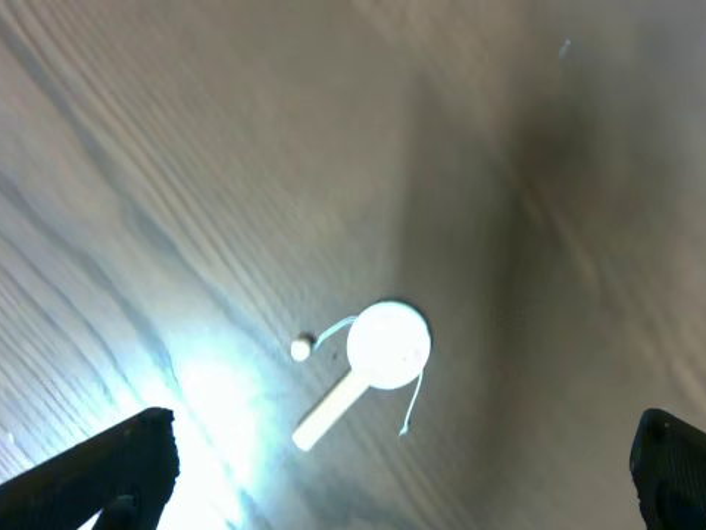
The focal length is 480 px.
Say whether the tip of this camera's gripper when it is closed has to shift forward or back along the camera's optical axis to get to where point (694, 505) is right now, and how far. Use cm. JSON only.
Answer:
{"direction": "back", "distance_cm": 2.9}

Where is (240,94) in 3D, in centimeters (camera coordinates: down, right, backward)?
(-10.6, -6.9, -30.5)

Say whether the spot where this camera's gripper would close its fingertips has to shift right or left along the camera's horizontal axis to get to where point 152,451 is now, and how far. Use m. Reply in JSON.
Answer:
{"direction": "left", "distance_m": 0.046}

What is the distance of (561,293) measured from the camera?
303 mm

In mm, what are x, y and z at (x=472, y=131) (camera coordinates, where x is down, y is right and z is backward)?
(-87, 79, -308)

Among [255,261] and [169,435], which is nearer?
[169,435]

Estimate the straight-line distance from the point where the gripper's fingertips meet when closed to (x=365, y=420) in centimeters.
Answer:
21.0

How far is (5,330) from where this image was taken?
29.4 centimetres

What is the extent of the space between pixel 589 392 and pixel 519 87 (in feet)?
0.680

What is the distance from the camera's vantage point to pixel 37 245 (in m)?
0.297

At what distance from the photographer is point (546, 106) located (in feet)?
1.017

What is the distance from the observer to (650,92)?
1.026 ft

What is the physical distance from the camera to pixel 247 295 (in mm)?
298

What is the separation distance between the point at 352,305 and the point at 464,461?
0.398 feet

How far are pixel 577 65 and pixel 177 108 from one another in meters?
0.264

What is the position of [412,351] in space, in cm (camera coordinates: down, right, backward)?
(5.2, 3.7, -29.0)

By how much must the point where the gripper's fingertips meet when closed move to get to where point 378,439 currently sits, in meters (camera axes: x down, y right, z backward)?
(0.074, 0.008, -0.200)

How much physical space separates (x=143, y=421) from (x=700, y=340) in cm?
34.9

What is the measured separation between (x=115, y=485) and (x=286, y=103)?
0.261m

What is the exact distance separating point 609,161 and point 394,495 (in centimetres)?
26.0

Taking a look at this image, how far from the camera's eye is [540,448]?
0.297 metres

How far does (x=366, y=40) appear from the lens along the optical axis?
0.309m

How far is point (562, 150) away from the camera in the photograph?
0.308m

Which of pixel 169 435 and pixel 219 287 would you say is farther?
pixel 219 287

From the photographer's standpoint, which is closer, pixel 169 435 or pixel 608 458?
pixel 169 435
